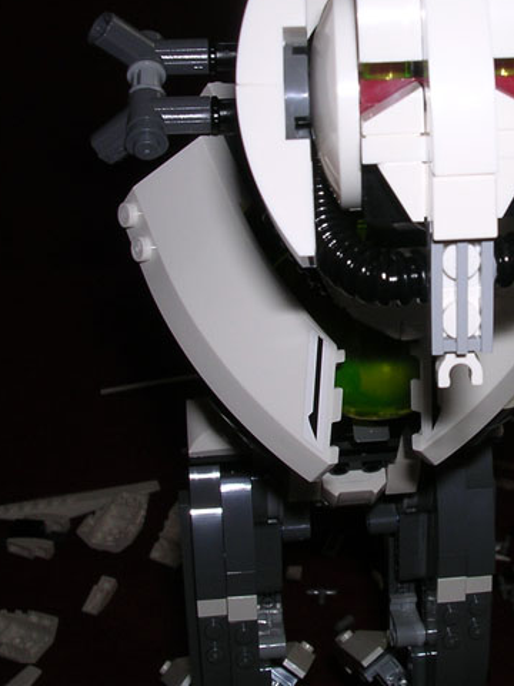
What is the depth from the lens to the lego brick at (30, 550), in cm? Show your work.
Opposite edges: (6, 546), (54, 549)
Actual size across the line of sight ≈ 2.4 cm
Apparent size = √((54 − 6)² + (549 − 546)²) = 48 px
Focal length ≈ 1250 px
Distance from the camera = focal length × actual size / apparent size = 1250 × 2.4 / 48 = 62.5 cm
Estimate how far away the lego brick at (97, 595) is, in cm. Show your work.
Opposite edges: (111, 576), (89, 615)
Actual size across the line of sight ≈ 2.1 cm
Apparent size = √((111 − 89)² + (615 − 576)²) = 45 px
Distance from the camera = focal length × actual size / apparent size = 1250 × 2.1 / 45 = 58.3 cm
